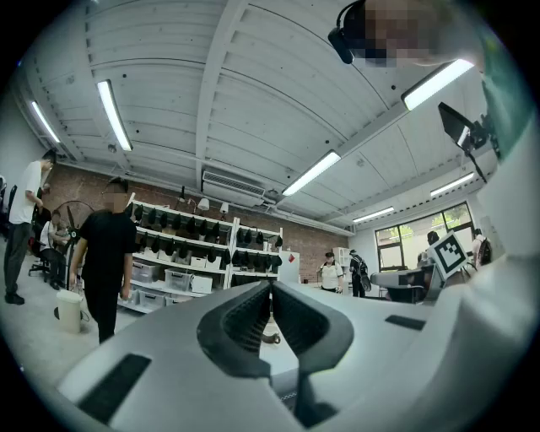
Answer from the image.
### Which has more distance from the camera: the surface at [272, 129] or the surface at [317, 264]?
the surface at [317, 264]

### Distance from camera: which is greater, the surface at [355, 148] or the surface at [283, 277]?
the surface at [283, 277]

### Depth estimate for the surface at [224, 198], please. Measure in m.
~3.22 m

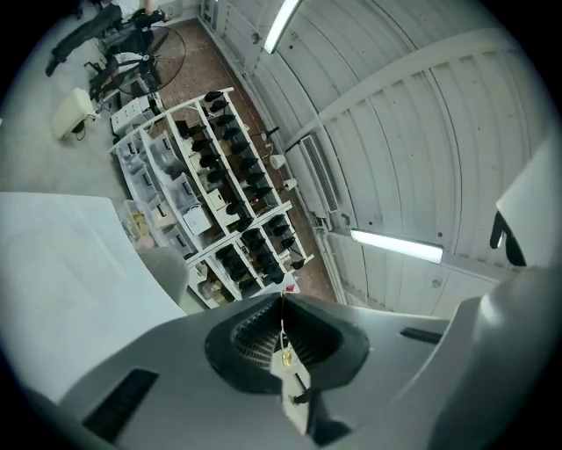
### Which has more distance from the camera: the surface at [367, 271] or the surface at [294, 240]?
the surface at [367, 271]

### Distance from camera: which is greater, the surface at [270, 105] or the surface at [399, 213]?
the surface at [270, 105]

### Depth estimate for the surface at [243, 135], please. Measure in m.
~1.78 m

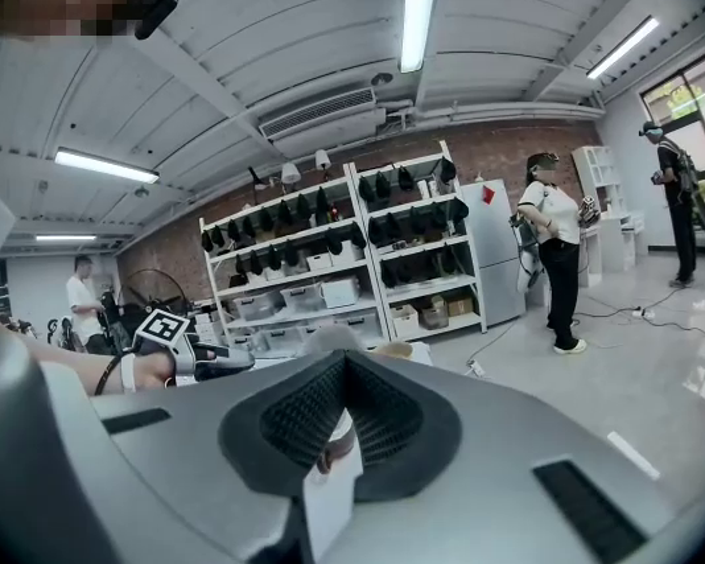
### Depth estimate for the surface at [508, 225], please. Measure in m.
~1.89 m

